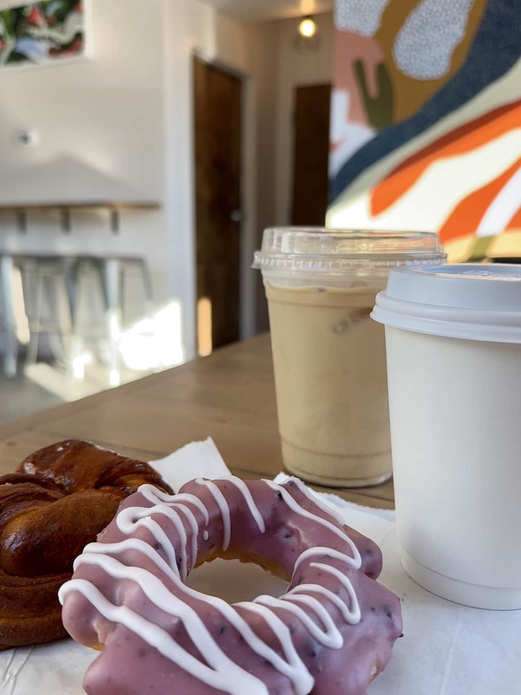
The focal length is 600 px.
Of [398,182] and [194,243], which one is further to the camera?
[194,243]

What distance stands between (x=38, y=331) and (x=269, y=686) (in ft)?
12.8

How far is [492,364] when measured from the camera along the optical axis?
13.9 inches

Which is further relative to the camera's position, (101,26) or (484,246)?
(101,26)

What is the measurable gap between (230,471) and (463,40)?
2302 millimetres

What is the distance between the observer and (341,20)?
2.54 m

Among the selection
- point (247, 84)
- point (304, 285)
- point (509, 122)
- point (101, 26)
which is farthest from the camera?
point (247, 84)

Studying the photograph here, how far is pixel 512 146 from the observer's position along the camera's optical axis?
2348 millimetres

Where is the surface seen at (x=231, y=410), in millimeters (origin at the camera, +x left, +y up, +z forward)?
(40, -88, 840)

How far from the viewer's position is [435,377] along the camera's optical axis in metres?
0.38

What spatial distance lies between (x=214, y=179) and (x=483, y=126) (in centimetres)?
199

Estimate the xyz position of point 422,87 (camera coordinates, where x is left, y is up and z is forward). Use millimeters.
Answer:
(-643, 1032, 2447)

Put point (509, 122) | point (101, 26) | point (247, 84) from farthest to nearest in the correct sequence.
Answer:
1. point (247, 84)
2. point (101, 26)
3. point (509, 122)

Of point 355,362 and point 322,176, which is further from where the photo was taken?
point 322,176

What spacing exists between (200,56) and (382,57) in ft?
5.12

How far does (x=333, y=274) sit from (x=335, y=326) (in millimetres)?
47

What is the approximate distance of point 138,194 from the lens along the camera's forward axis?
3.58m

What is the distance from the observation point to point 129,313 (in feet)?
12.3

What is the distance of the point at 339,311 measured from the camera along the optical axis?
0.55 m

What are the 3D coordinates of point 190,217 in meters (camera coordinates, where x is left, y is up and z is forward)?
(0.43, 0.79, 3.68)

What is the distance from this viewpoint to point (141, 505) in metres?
0.36

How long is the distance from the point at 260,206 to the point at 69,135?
1.62 meters

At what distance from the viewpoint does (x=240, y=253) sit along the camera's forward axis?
177 inches
